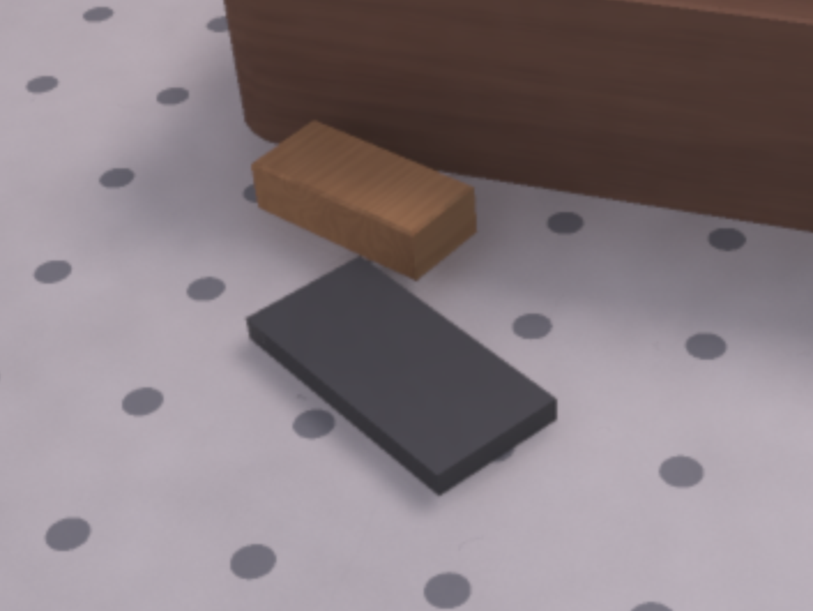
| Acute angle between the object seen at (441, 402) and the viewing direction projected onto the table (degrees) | 35 |
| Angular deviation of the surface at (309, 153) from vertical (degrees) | 90 |
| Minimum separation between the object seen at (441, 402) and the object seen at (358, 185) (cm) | 0.5 |
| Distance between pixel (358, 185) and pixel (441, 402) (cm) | 6.9 |
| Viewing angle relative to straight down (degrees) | 51 |
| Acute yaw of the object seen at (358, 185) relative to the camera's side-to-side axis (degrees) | 40 |
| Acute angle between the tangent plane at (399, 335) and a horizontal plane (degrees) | 0 |
